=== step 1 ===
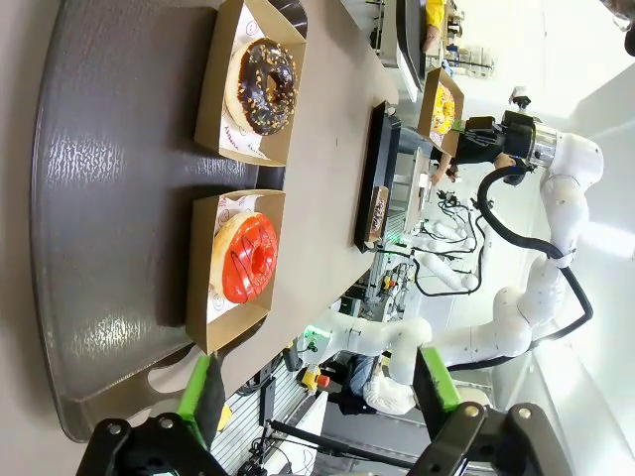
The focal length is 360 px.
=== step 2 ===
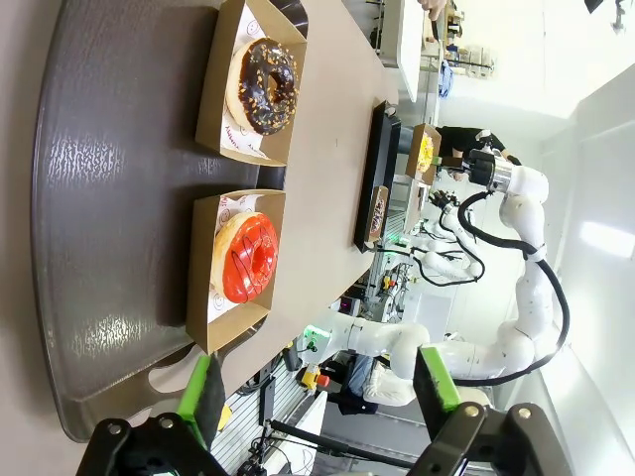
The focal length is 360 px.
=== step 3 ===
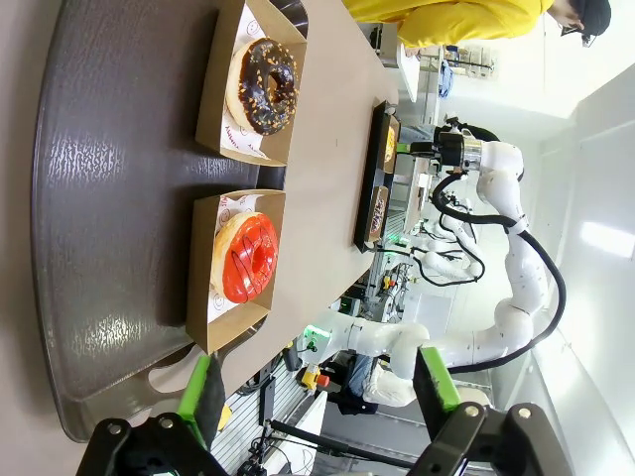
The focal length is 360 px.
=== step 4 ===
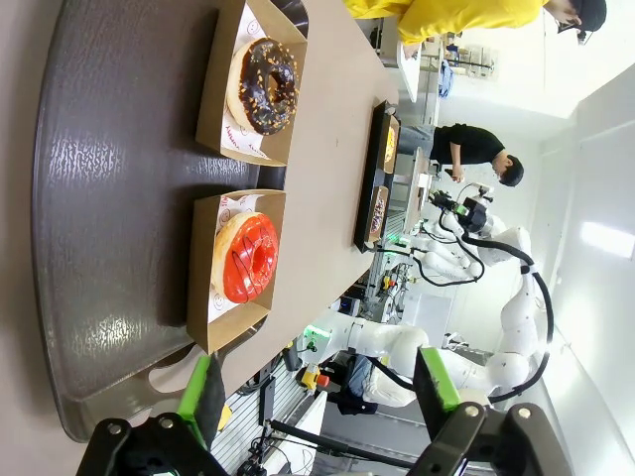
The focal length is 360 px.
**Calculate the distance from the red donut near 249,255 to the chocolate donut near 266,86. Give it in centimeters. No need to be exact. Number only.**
16

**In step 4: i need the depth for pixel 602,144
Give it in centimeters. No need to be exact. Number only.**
249

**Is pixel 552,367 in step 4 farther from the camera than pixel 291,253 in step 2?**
Yes.

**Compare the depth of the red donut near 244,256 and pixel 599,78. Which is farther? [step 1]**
pixel 599,78

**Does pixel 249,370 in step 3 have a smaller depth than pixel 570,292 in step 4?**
Yes.

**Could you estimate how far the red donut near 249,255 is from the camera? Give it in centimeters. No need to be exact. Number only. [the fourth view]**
34

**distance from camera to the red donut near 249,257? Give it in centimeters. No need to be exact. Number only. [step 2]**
34

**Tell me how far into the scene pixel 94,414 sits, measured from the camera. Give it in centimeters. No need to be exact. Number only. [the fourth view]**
21

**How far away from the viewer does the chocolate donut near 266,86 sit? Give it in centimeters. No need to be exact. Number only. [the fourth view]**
29

